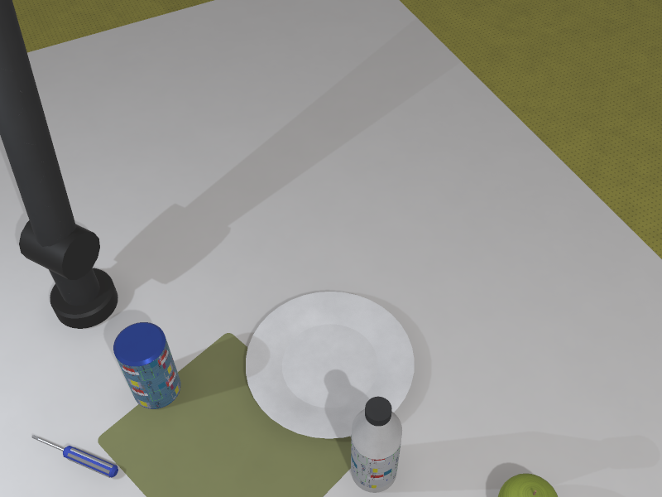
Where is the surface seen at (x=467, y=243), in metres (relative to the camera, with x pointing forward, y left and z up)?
(1.194, -0.220, 0.009)

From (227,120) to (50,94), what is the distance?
364 millimetres

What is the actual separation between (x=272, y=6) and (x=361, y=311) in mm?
843

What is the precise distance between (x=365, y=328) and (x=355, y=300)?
0.048 metres

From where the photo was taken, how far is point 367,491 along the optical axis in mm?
936

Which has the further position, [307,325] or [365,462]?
[307,325]

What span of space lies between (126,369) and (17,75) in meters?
0.372

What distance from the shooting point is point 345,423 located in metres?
0.982

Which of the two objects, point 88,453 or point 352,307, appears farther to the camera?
point 352,307

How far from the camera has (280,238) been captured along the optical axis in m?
1.206

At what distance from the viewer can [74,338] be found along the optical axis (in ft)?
3.573

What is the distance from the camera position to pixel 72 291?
1.056 m

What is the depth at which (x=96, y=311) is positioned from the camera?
1.080m

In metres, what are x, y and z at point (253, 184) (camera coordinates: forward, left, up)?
(1.285, 0.134, 0.111)

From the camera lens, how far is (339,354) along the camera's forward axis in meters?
1.059

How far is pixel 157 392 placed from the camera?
38.51 inches

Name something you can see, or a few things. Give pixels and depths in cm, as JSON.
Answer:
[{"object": "plate", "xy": [328, 362], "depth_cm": 105.2}, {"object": "screwdriver", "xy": [85, 459], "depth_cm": 95.3}]

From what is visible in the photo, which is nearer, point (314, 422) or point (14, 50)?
point (14, 50)
